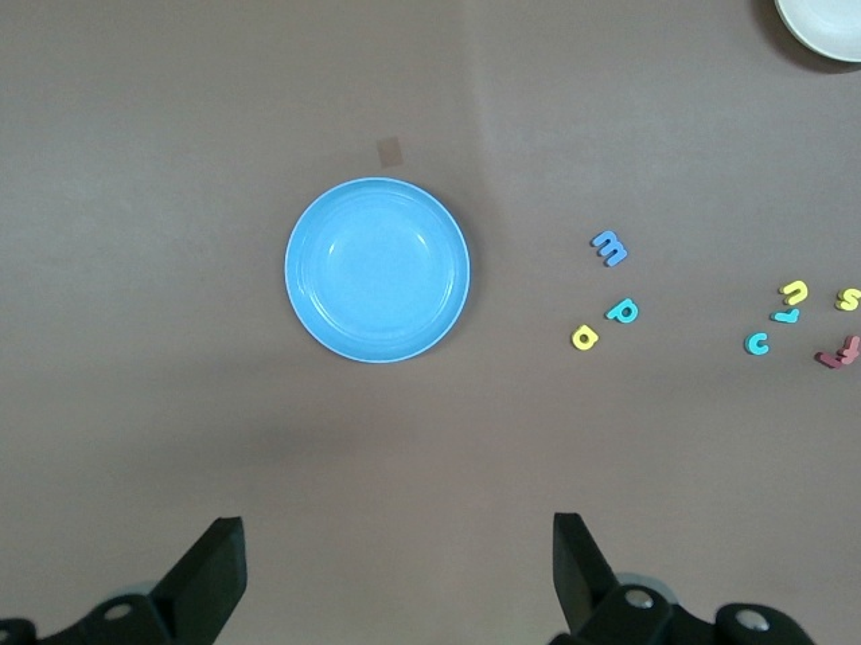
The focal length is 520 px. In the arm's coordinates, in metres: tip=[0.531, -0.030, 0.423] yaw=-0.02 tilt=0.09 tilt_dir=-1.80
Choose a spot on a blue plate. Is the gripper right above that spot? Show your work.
Blue plate: at (378, 255)
Where the gripper would land: (432, 318)
Offset right in the image ≈ -0.058 m
Offset up in the image ≈ 0.069 m
Image right, in the arm's axes = (cos(yaw), sin(yaw)) = (cos(-0.02), sin(-0.02)) = (1.000, -0.020)
Image up, in the arm's axes = (-sin(yaw), cos(yaw)) = (0.020, 1.000)
Move = offset right * image right + offset up * image up = -0.058 * (1.000, -0.020) + 0.069 * (0.020, 1.000) = (-0.057, 0.070) m
Goal = tip + move = (0.531, -0.030) + (-0.057, 0.070) = (0.474, 0.040) m
Distance to move = sqrt((-0.057)^2 + 0.070^2) = 0.090 m
Lined up (within 0.02 m)? 0.090 >= 0.02, so no
